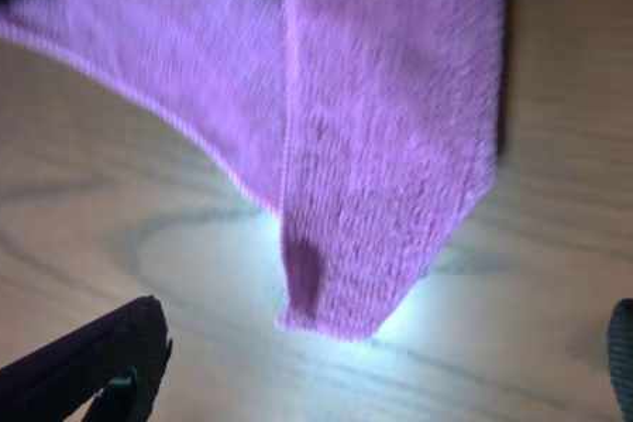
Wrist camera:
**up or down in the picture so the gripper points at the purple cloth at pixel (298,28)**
That's a move up.

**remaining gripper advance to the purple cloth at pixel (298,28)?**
Something like 4.0 in.

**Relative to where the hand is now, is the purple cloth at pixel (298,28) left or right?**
Easy: left.

